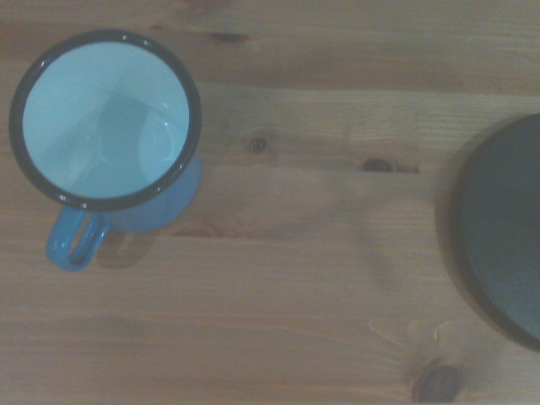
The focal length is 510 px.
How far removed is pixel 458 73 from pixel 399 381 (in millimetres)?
208

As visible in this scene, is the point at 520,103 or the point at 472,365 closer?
the point at 472,365

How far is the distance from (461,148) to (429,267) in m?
0.08

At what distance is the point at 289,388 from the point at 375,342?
0.06 m

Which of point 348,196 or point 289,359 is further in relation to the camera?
point 348,196

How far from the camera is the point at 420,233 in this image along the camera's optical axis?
0.33 meters

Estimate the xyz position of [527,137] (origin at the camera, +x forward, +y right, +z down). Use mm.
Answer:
(330, 167, -45)

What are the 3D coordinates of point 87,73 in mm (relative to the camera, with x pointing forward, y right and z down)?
(277, -97, -73)

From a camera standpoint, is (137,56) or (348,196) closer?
(137,56)

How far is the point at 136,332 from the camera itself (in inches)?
11.81

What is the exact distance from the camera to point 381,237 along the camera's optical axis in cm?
32.3

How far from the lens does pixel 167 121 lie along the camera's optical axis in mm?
329

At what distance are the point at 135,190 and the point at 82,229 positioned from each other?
1.56 inches

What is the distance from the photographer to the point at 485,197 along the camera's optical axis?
31.9 centimetres

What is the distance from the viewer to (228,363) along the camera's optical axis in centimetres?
29.9

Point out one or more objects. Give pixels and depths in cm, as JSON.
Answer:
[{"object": "mug", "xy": [110, 134], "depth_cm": 32.6}]

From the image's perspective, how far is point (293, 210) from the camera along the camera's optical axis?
32.4 centimetres

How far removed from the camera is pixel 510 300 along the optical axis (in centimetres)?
30.3
